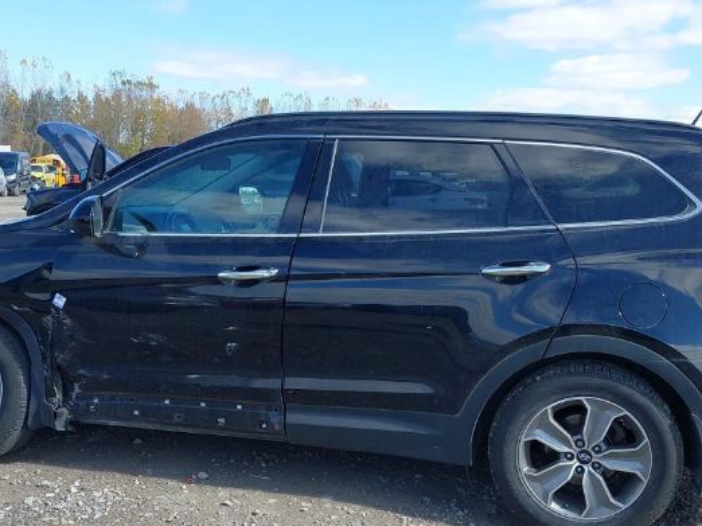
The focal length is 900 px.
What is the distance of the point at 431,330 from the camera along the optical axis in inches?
160

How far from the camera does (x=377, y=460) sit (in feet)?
16.4

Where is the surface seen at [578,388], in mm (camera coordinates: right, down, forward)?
(1004, 552, 3955)

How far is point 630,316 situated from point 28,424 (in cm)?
302

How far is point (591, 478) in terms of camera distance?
13.1 ft

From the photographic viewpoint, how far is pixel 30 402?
15.0 feet

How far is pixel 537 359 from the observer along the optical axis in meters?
3.99

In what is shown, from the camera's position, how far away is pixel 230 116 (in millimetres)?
75718

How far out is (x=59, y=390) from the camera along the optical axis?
457 centimetres

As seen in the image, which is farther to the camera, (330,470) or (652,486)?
(330,470)

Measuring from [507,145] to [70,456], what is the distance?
2.86 m

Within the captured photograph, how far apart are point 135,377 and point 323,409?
3.22ft

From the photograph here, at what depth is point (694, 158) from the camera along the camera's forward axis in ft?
13.4

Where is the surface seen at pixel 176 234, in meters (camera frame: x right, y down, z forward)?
(-0.86, -0.14, 4.45)

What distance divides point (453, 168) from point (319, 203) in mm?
654

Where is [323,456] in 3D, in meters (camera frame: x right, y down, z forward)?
(-0.16, 1.09, 4.99)

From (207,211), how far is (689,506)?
2823mm

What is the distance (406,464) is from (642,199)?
1928 millimetres

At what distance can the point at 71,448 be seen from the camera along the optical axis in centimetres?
501
